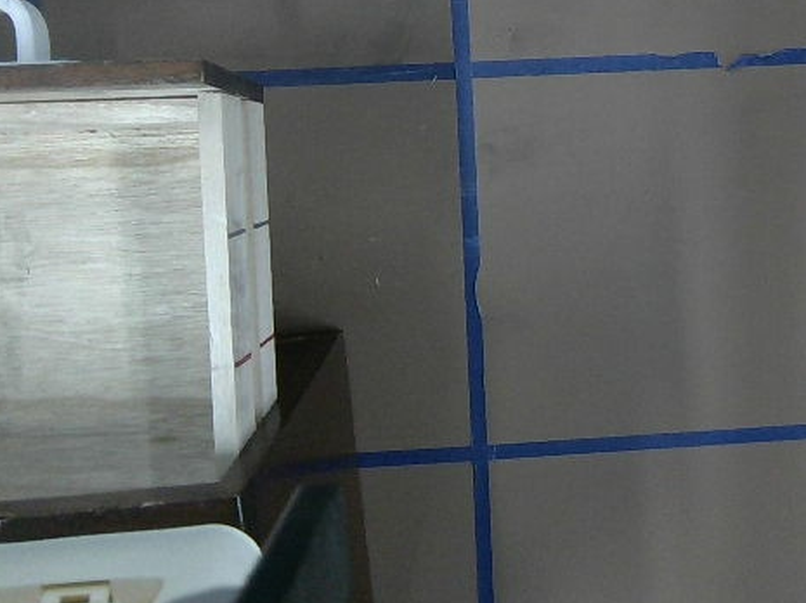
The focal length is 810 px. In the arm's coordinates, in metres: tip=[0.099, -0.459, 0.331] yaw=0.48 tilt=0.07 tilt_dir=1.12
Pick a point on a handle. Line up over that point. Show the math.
Handle: at (32, 37)
Where the gripper would land: (516, 266)
Offset right in the image ≈ -0.197 m
Offset up in the image ≈ 0.118 m
Image right, in the arm's axes = (cos(yaw), sin(yaw)) = (cos(0.48), sin(0.48)) = (0.887, 0.462)
Image up, in the arm's axes = (-sin(yaw), cos(yaw)) = (-0.462, 0.887)
Move = offset right × image right + offset up × image up = -0.197 × (0.887, 0.462) + 0.118 × (-0.462, 0.887) = (-0.229, 0.014) m
New position = tip + move = (0.099, -0.459) + (-0.229, 0.014) = (-0.130, -0.445) m
Length of the move = √((-0.229)² + 0.014²) = 0.229 m
Already lined up (within 0.02 m)? 0.229 ≥ 0.02, so no
